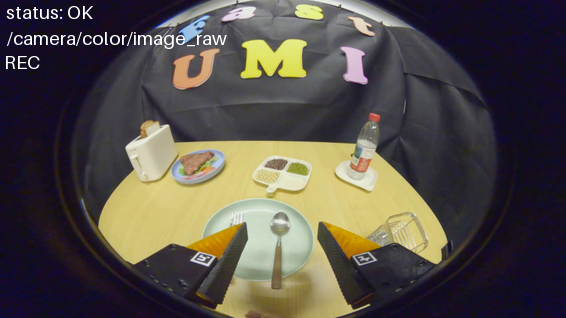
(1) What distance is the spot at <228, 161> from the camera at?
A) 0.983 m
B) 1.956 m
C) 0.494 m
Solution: C
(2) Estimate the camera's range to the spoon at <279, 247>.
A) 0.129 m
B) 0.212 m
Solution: B
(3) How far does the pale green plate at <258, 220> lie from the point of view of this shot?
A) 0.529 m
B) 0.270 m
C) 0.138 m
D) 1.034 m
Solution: B
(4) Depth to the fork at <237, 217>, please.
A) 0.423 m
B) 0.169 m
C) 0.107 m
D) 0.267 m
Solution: D
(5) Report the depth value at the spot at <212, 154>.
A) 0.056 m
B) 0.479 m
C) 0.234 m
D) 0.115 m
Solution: B
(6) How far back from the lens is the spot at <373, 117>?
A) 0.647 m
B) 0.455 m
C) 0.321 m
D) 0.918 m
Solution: C
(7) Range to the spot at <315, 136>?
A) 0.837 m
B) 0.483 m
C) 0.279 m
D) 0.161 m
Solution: A
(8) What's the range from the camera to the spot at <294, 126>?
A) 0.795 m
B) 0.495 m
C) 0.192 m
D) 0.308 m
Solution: A
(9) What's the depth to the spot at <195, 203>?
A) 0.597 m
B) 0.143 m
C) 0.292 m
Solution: C
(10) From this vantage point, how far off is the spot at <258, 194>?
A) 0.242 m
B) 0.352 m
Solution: B
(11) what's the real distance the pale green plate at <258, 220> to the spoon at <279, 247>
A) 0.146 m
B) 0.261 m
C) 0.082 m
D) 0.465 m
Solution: C
